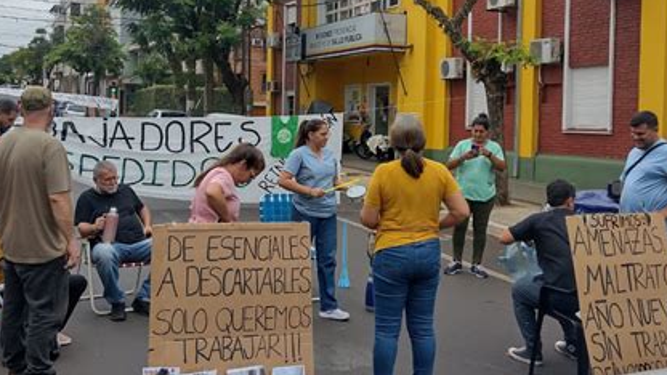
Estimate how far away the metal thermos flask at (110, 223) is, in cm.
668.0
